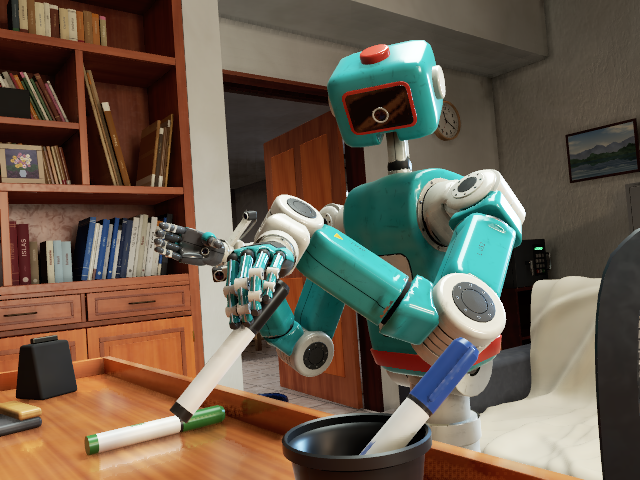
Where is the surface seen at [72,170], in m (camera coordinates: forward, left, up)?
(2.564, 1.105, 0.310)

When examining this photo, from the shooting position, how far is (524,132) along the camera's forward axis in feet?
14.87

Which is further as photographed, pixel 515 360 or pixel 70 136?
pixel 70 136

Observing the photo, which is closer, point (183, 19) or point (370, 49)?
point (370, 49)

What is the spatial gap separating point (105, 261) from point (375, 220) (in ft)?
6.80

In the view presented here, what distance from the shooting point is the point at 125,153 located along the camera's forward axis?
9.677ft

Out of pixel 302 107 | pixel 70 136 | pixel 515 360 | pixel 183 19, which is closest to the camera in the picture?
pixel 515 360

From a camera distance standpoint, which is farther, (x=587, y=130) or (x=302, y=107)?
(x=302, y=107)

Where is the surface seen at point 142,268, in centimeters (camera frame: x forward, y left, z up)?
(272.2, 84.1, -13.5)

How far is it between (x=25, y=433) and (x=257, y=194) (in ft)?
28.90

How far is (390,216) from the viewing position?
0.83 meters

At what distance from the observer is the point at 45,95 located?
248.1cm

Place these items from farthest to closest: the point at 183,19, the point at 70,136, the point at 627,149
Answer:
the point at 627,149, the point at 183,19, the point at 70,136

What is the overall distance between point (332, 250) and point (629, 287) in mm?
409

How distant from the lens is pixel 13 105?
2.32 m

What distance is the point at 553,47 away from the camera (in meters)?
4.32

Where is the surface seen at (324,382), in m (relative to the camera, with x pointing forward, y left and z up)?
(4.177, -0.033, -1.036)

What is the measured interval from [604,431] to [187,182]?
91.10 inches

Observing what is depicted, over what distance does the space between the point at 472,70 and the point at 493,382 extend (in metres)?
3.19

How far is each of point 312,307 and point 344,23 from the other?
2.87 metres

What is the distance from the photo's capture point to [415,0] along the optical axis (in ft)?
11.44

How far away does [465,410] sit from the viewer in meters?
0.88

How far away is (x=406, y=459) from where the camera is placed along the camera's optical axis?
0.30 m
